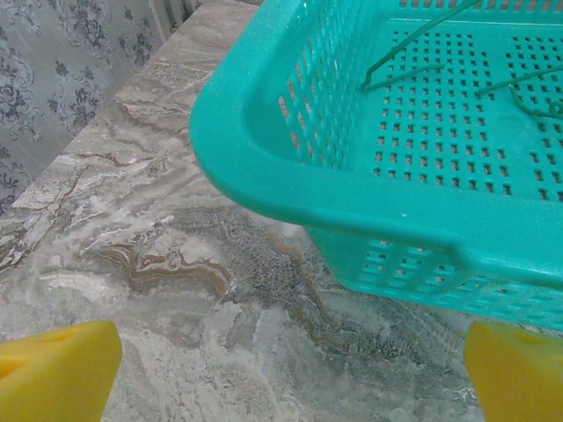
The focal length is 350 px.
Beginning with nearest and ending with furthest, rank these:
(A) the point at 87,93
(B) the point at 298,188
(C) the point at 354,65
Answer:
(B) the point at 298,188 → (C) the point at 354,65 → (A) the point at 87,93

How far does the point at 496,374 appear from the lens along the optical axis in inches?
3.14

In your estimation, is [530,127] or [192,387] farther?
[530,127]

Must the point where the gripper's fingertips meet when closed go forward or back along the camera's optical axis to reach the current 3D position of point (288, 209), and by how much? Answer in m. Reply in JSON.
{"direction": "back", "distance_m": 0.028}

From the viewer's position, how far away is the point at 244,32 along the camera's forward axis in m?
0.108

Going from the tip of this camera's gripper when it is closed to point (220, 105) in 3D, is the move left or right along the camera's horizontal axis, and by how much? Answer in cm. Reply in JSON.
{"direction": "left", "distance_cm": 1.7}

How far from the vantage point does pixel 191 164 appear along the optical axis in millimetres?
229

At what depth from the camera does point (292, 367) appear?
145 millimetres

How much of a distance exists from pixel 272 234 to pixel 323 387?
0.080 meters

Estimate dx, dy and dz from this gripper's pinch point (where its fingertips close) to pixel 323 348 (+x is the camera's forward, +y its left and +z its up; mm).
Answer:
(56, -15, -24)

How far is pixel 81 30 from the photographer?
0.321m

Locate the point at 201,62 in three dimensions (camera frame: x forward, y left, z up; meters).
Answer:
(0.314, 0.077, 0.136)

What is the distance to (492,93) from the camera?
0.246 metres

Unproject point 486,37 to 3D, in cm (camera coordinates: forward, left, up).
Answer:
(29.4, -17.3, 15.0)

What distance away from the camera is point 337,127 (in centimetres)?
17.9

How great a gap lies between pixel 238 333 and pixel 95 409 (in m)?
0.076

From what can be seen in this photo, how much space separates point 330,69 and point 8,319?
0.656 feet

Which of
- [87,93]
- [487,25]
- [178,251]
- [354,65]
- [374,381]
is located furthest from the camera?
[87,93]

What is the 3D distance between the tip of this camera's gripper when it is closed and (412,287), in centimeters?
5.8

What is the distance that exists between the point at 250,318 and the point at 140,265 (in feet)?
0.224

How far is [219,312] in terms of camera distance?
0.163m

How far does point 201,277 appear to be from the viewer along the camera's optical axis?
0.576ft

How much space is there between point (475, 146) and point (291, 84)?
0.150 meters

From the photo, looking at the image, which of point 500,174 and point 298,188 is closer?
point 298,188

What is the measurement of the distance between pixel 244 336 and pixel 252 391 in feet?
0.077

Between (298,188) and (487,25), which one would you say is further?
(487,25)

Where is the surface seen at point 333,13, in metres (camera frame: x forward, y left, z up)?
(0.168, -0.024, 0.097)
